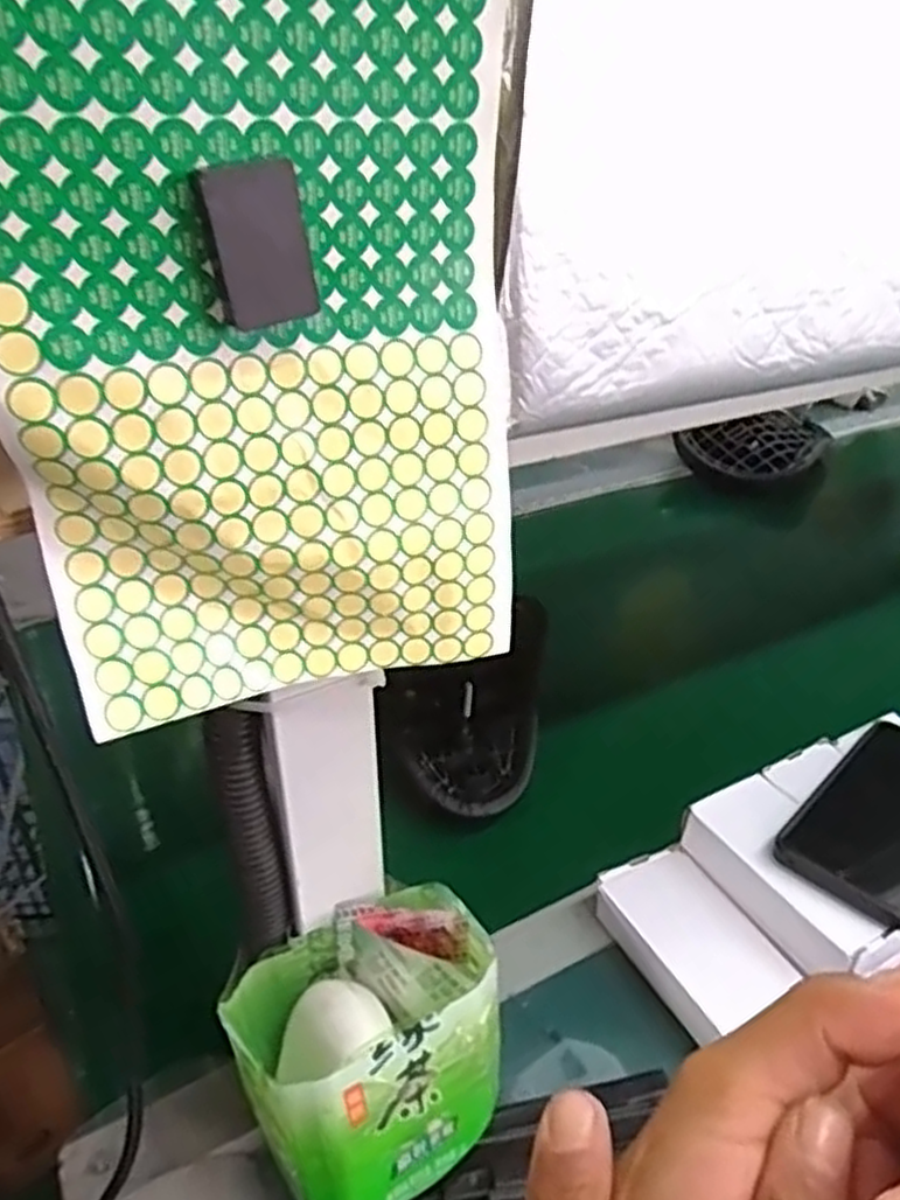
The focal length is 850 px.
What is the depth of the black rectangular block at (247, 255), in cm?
22.5
